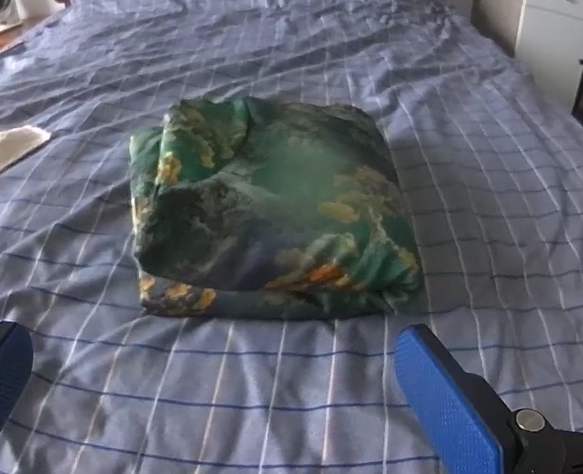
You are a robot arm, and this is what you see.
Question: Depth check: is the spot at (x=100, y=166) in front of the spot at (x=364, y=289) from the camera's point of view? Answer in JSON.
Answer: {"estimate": false}

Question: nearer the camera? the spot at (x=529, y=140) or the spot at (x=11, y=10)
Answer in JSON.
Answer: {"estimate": "spot at (x=529, y=140)"}

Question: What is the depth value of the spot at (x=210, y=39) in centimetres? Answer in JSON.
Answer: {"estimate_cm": 103.4}

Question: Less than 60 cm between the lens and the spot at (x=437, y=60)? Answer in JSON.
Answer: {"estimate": false}

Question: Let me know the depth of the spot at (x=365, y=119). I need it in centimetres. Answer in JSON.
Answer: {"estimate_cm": 54.1}

